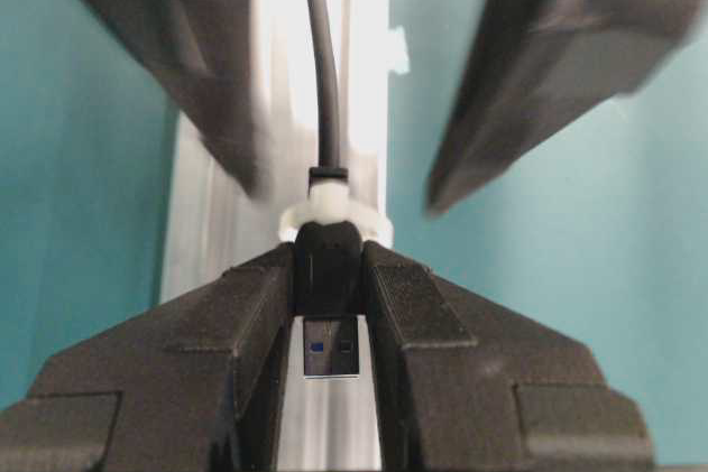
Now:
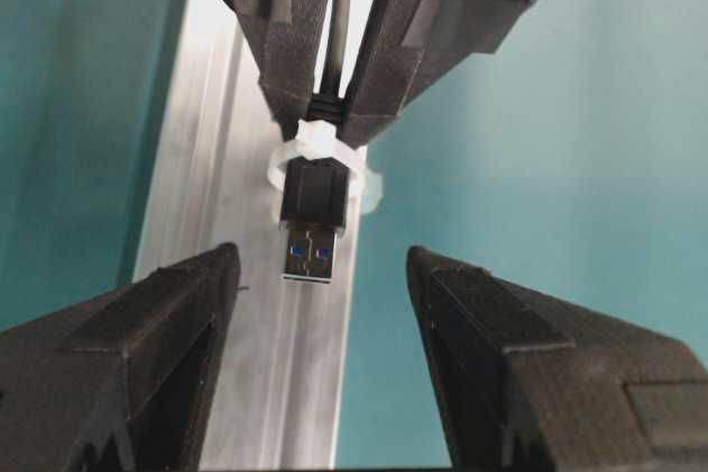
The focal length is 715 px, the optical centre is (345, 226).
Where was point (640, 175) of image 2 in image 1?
out of view
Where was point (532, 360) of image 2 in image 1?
on the gripper
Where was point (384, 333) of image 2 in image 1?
out of view
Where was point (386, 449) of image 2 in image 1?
out of view
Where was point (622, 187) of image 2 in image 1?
out of view
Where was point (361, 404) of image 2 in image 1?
out of view
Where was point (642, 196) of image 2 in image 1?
out of view
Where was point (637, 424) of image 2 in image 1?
on the gripper
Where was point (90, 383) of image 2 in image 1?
on the gripper
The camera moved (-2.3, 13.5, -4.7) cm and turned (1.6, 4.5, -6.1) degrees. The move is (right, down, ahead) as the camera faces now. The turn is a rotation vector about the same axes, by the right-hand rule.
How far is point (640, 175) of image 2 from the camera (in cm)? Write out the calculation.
Same point in image 1: out of view, so can't triangulate
Depth ≈ 25.0 cm
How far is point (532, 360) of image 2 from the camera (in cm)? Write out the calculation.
Same point in image 1: it moves with the camera, so can't triangulate
Depth ≈ 8.3 cm
